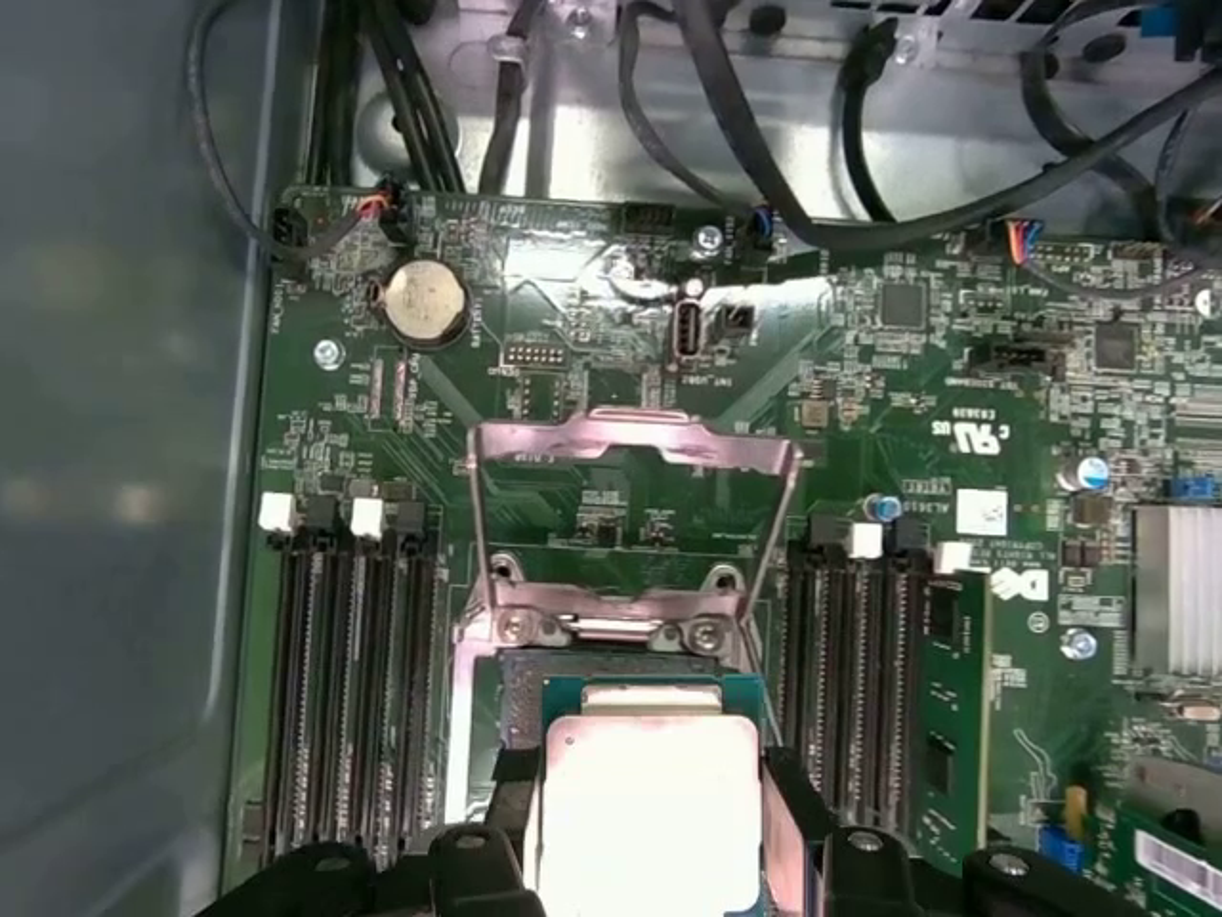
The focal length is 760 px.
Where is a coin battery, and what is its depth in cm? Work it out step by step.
Pixel: (424, 298)
Endpoints: (392, 269), (458, 335)
Apparent size = √((458 - 392)² + (335 - 269)²) = 93 px
Real size ≈ 2.3 cm
Distance from the camera = focal length × real size / apparent size = 760 × 2.3 / 93 = 18.8 cm
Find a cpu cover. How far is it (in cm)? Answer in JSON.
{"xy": [631, 446], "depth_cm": 19.2}
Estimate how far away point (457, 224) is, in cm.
19.5
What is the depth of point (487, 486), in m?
0.190
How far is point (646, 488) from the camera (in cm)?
19.2
